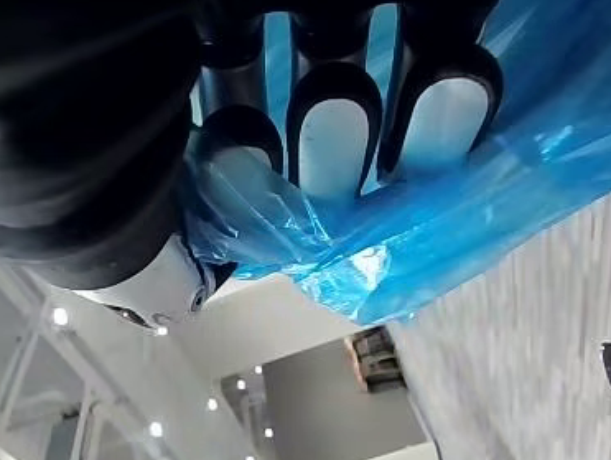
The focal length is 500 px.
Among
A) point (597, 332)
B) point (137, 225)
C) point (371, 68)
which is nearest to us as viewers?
point (137, 225)

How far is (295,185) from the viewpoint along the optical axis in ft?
0.34

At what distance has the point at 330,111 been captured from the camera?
0.10 meters

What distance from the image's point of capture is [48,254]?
6.7 centimetres

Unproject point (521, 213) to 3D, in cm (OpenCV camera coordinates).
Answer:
(4.1, -0.3, 10.4)

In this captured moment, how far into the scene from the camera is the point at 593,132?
8.6cm

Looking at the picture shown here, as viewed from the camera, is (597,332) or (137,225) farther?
(597,332)

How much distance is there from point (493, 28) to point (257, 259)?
2.45 inches

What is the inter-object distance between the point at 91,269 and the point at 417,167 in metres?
0.07

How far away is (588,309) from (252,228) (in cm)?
172.3

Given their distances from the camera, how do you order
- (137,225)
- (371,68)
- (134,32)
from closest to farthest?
(134,32), (137,225), (371,68)

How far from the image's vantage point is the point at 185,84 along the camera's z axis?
0.07m

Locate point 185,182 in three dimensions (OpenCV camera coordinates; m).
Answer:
(-0.023, -0.009, 0.094)

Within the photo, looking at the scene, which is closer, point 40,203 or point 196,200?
point 40,203

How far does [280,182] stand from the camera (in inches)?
4.02

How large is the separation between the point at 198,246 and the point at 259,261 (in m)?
0.01

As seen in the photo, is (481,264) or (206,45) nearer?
(206,45)

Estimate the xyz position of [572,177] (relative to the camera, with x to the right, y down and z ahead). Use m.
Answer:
(0.045, -0.009, 0.092)

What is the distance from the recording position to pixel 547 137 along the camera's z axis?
90 millimetres

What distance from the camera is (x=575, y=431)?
1928 mm

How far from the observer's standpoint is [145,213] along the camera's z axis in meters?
0.07

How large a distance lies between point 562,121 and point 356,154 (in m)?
0.03
